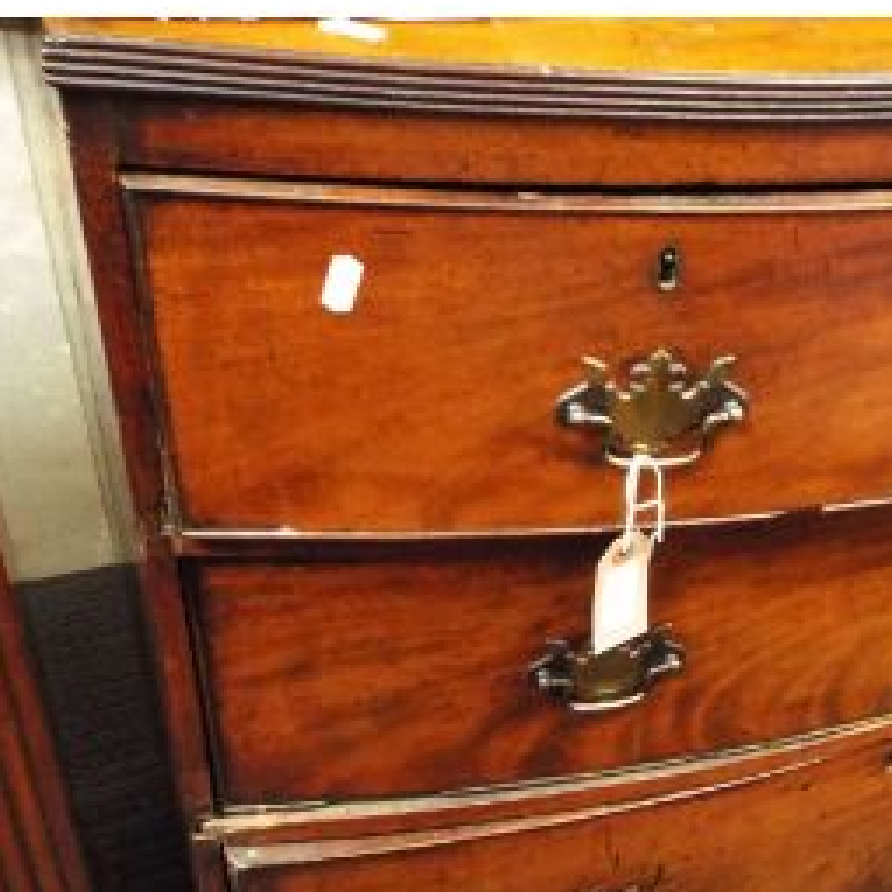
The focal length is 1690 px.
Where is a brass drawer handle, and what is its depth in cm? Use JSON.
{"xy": [655, 407], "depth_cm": 81.6}
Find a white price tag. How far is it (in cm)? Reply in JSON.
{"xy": [620, 592], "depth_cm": 88.5}
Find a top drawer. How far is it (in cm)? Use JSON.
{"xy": [561, 292], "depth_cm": 76.9}
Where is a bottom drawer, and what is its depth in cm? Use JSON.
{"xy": [690, 858], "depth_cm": 110.4}
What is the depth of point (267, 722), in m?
0.89
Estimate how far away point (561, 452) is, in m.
0.82
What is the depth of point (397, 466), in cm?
80.0
